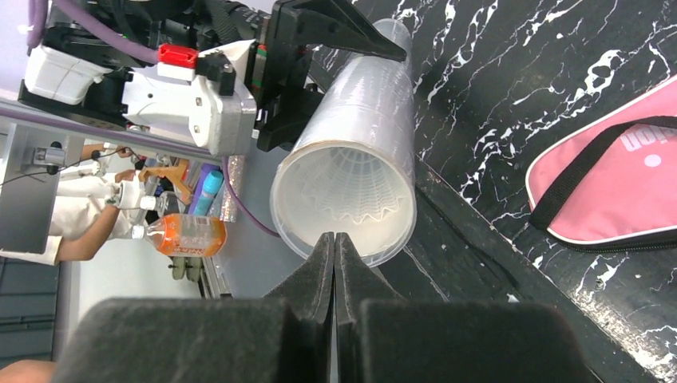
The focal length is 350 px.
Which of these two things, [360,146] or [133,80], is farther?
[133,80]

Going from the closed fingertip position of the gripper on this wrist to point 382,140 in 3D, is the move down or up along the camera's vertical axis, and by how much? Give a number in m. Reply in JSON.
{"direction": "up", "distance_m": 0.045}

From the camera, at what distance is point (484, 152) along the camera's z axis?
0.40m

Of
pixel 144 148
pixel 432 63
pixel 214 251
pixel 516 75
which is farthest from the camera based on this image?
pixel 214 251

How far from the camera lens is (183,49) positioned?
189 millimetres

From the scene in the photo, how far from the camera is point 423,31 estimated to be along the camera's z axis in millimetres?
499

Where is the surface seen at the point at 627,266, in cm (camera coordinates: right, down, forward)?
(24.8, 6.1, 29.4)

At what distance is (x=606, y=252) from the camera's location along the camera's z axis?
11.99 inches

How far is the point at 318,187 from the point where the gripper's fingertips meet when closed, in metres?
0.04

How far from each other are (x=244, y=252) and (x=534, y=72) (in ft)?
2.17

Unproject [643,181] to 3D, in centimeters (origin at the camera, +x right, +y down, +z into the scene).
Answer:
(25.2, -1.1, 28.2)

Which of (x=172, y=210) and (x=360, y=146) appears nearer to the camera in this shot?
(x=360, y=146)

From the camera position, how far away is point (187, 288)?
2.51m

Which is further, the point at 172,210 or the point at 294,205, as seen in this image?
the point at 172,210

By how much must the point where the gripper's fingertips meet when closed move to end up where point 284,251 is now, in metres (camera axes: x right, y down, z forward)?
(-0.105, 0.091, 0.529)

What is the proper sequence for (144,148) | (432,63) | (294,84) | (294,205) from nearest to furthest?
(294,205) < (294,84) < (432,63) < (144,148)

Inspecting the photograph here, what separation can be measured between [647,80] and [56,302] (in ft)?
8.85

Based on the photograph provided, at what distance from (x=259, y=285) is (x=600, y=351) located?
587 millimetres

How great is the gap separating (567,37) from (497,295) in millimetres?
282

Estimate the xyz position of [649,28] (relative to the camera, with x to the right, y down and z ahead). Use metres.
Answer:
(0.278, -0.150, 0.306)

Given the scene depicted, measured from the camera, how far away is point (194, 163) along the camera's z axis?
102.0 cm

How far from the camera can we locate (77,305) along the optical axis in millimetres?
2060

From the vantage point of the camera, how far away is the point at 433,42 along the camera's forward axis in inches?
19.00

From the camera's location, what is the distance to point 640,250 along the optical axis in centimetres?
28.9

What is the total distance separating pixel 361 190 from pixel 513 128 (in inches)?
10.88

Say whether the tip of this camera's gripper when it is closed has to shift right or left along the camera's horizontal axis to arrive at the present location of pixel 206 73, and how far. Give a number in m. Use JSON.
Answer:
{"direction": "left", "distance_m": 0.074}

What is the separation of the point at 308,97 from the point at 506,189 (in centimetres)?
23.6
